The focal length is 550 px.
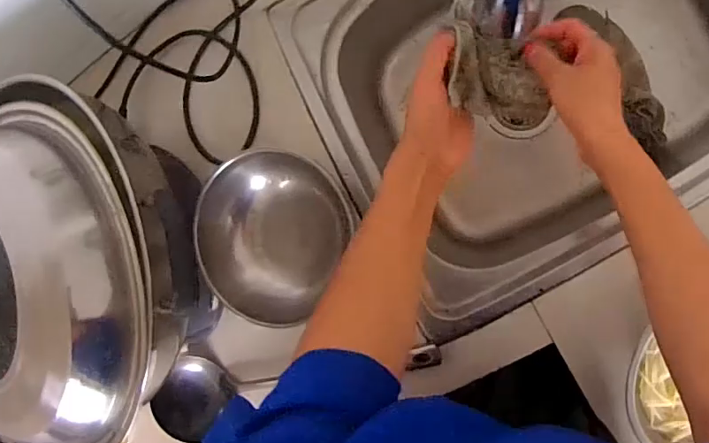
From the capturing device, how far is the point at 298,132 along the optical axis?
59.9 centimetres

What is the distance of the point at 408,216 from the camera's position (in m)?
0.42

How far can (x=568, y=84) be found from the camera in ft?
1.20

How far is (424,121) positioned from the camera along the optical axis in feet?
1.39

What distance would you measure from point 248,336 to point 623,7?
0.69m

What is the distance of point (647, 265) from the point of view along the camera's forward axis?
32.6 cm

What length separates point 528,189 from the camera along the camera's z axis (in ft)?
2.41

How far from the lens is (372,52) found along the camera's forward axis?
757 mm

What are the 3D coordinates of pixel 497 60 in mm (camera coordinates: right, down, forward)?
(115, -131, 420)

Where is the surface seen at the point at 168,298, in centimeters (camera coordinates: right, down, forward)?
(-15.3, 6.4, 42.3)

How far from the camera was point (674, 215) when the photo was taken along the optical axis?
12.31 inches

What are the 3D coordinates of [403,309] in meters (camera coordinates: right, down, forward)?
(0.035, 0.066, 0.406)

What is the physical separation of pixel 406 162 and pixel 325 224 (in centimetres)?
13.2

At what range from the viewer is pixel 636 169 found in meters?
0.33
